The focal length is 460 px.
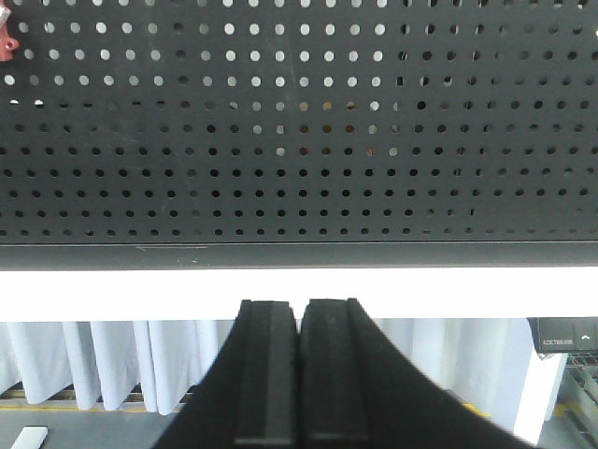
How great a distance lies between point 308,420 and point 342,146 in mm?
270

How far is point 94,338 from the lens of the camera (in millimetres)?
1196

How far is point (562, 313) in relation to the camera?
34.8 centimetres

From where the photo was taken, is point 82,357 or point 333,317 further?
point 82,357

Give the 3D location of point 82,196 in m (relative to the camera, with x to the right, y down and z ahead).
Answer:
(-0.158, -0.009, 0.340)

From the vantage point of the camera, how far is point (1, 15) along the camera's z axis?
0.922 feet

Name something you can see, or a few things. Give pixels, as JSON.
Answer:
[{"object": "red switch", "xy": [7, 42]}]

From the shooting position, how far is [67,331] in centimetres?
118.0

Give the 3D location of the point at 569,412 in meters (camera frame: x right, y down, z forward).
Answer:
(0.760, 0.571, 1.307)

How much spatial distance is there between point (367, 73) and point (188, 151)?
0.135 metres

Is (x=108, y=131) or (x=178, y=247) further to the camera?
(x=178, y=247)

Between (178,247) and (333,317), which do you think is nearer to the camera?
(333,317)

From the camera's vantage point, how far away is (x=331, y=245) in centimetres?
36.1

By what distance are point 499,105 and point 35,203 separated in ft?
1.107

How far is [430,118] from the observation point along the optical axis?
322 millimetres

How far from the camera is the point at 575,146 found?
33.3 centimetres

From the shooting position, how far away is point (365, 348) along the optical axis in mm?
88

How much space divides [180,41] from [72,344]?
3.713ft
